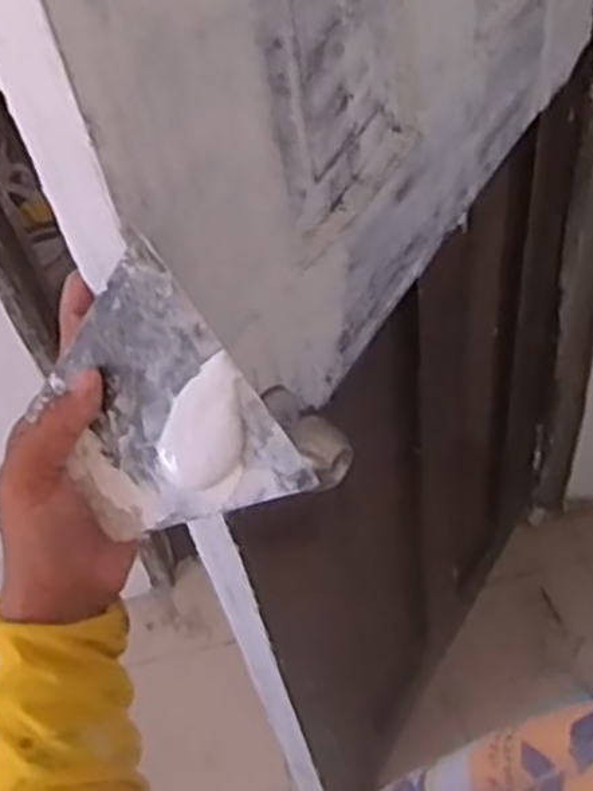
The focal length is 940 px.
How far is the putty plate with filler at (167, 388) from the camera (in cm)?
46.1
